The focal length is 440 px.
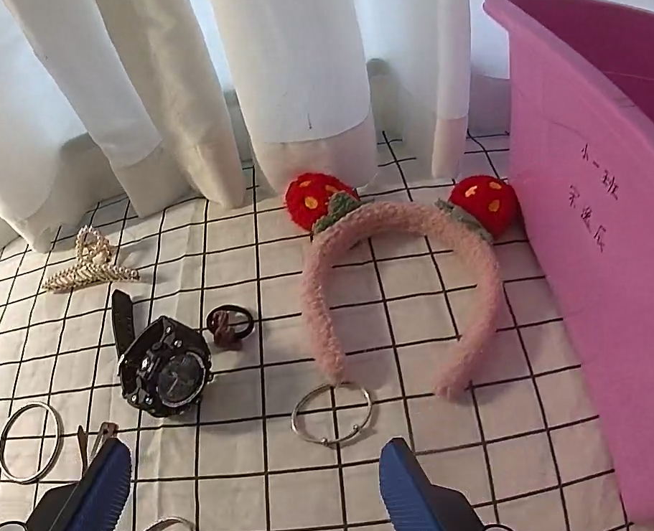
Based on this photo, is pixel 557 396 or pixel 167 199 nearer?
pixel 557 396

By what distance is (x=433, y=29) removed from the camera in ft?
0.960

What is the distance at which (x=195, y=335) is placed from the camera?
0.283 meters

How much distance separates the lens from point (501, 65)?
0.382m

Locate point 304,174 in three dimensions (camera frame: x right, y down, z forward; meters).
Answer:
(-0.018, -0.079, 0.379)

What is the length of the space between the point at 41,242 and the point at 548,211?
18.49 inches

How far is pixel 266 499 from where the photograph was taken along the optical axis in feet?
0.795

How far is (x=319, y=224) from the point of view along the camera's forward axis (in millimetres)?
334

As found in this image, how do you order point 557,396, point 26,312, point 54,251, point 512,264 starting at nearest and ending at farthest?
point 557,396 → point 512,264 → point 26,312 → point 54,251

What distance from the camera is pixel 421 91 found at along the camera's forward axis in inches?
13.92

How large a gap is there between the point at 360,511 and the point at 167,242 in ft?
0.940

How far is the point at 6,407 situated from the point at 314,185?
33.3 cm

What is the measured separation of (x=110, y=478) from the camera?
0.086m

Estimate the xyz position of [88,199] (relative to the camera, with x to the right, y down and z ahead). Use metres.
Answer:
(-0.265, -0.085, 0.449)

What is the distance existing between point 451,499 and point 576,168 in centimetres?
21.5

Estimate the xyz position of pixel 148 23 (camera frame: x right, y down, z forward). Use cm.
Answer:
(-12.0, -18.6, 27.4)

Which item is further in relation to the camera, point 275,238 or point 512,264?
point 275,238

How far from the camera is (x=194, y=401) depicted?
0.279 m

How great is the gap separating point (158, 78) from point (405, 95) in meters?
0.215

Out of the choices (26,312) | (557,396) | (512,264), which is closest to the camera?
(557,396)

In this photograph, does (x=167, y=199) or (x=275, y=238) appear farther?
(x=167, y=199)

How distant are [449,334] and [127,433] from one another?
0.241 m

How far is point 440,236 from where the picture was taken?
1.130ft
